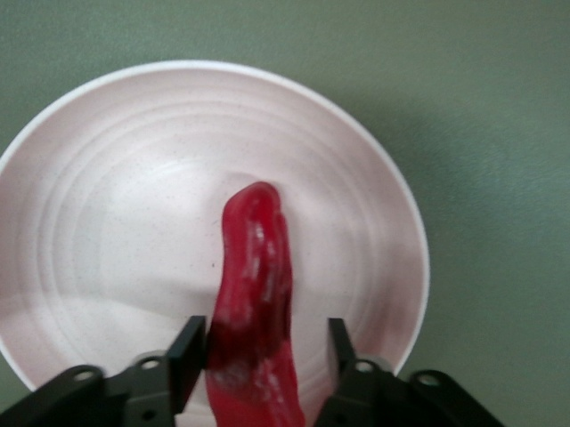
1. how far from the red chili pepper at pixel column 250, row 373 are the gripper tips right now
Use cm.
2.1 centimetres.
